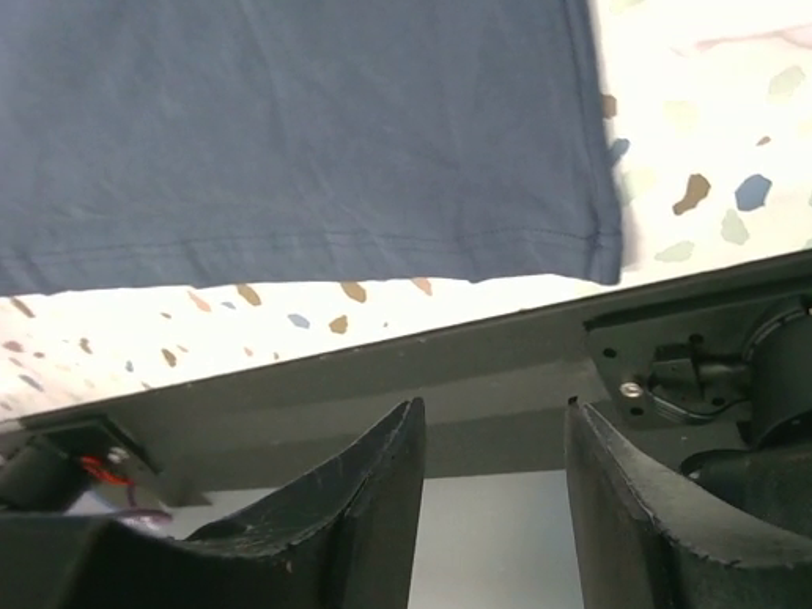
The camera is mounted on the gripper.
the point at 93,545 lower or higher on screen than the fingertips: lower
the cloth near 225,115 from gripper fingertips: 20.8 cm
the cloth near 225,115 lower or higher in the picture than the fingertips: higher
